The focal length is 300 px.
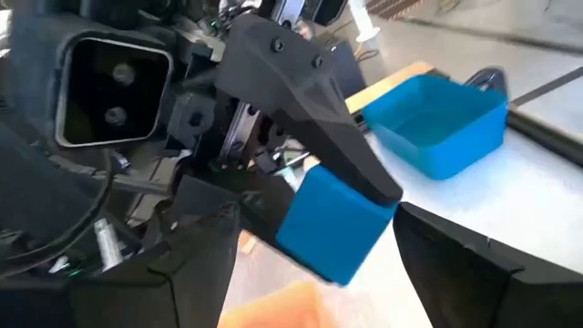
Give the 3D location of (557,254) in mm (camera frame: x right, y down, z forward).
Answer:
(246, 84, 270)

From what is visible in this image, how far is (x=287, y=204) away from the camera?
0.134 metres

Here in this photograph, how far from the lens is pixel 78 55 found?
0.333ft

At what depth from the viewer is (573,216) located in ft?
0.942

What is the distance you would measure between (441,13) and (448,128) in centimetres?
317.8

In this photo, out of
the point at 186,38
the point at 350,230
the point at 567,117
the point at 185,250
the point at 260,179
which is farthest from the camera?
the point at 567,117

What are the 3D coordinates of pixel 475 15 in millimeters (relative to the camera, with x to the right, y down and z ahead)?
(1659, -1334, 2619)

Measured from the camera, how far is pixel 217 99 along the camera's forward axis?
0.137 metres

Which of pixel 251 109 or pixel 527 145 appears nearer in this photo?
pixel 251 109

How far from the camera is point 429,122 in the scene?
1.663 feet

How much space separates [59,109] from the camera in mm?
105

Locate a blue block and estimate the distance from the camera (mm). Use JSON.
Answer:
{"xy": [334, 224], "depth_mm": 102}

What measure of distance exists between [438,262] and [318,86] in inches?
2.91

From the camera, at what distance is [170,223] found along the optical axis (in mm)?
144

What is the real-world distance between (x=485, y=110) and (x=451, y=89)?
0.070 m

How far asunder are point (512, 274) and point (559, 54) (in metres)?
2.346

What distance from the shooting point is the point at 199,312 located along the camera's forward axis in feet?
0.229

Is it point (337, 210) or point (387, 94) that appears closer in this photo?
point (337, 210)
